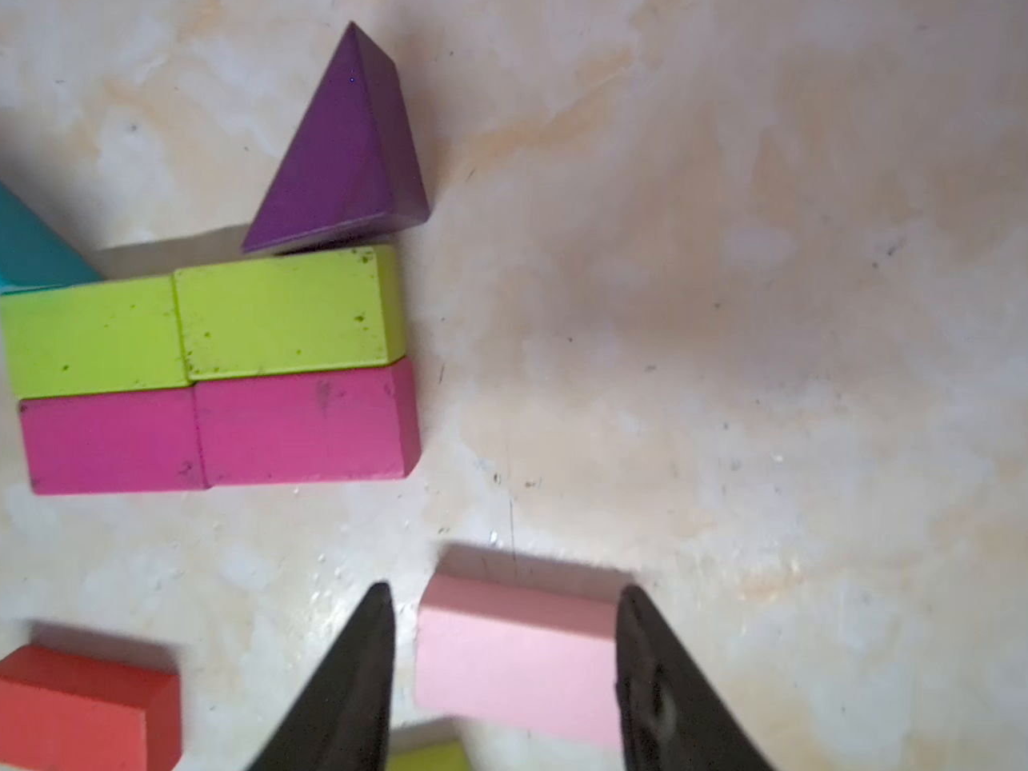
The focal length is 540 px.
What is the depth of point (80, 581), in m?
0.183
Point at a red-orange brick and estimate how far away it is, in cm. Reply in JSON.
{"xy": [85, 721], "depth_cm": 16.8}
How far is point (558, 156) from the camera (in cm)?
14.4
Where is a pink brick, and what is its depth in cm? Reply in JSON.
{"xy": [517, 651], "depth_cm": 14.3}
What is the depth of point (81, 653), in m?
0.185
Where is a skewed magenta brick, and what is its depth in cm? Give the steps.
Location: (298, 428)
Edges: (302, 374), (315, 481)
Span in pixels = √((315 - 302)² + (481 - 374)²) = 108 px
Real span ≈ 2.8 cm
Depth = focal length · real span / span in pixels = 540 · 2.8 / 108 = 14.0 cm
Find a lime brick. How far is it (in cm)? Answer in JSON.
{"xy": [90, 337], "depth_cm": 15.6}
